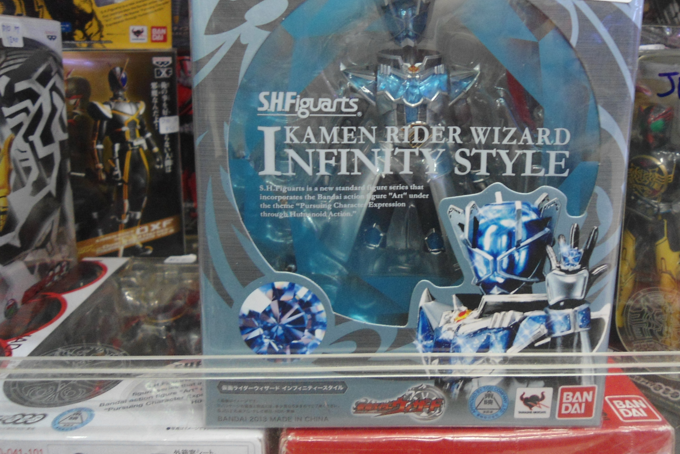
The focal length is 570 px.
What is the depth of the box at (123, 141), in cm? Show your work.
Edges: (119, 50), (128, 255)
Actual size ≈ 18.7 cm
Size in pixels = √((128 - 119)² + (255 - 50)²) = 205 px
Distance from the camera = focal length · actual size / size in pixels = 570 · 18.7 / 205 = 52.0 cm
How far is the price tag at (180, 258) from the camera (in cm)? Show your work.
Edges: (165, 258), (197, 258)
Actual size ≈ 2.5 cm
Size in pixels = 197 - 165 = 32 px
Distance from the camera = focal length · actual size / size in pixels = 570 · 2.5 / 32 = 44.5 cm
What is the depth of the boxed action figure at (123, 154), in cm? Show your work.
Edges: (119, 50), (128, 255)
Actual size ≈ 18.7 cm
Size in pixels = √((128 - 119)² + (255 - 50)²) = 205 px
Distance from the camera = focal length · actual size / size in pixels = 570 · 18.7 / 205 = 52.0 cm
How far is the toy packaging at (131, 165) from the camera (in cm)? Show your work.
Edges: (119, 50), (131, 255)
Actual size ≈ 18.7 cm
Size in pixels = √((131 - 119)² + (255 - 50)²) = 205 px
Distance from the camera = focal length · actual size / size in pixels = 570 · 18.7 / 205 = 52.0 cm
